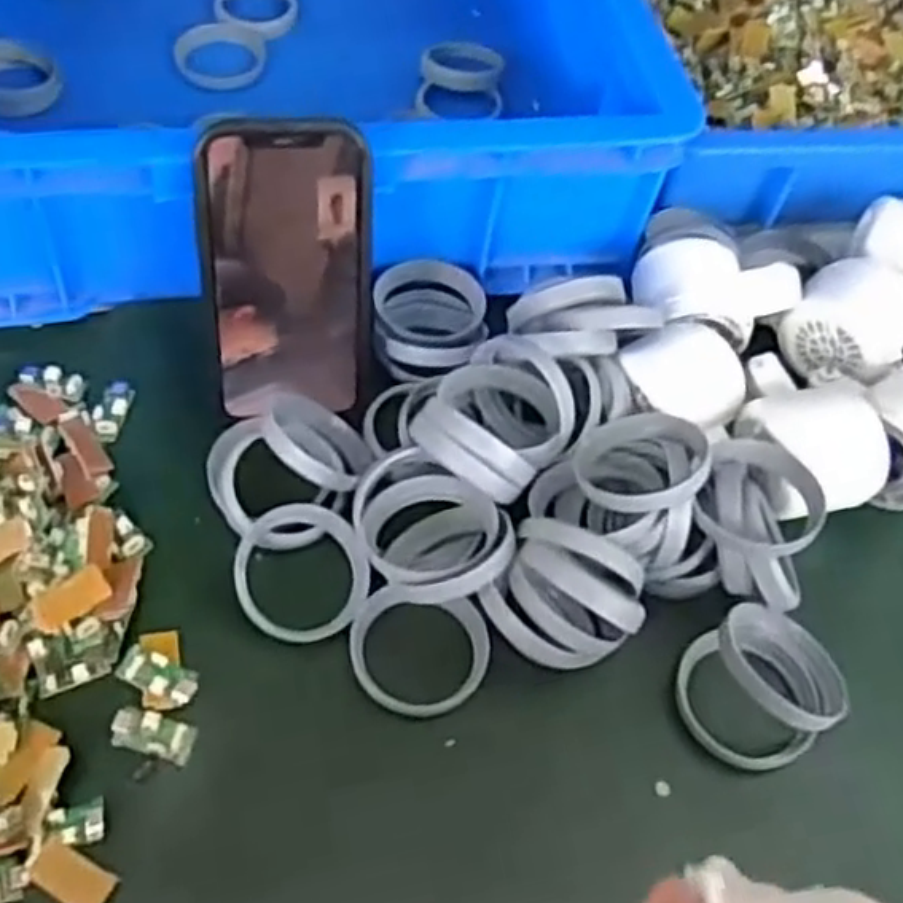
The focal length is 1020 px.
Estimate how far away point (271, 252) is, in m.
0.464
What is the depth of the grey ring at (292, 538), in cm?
44.2
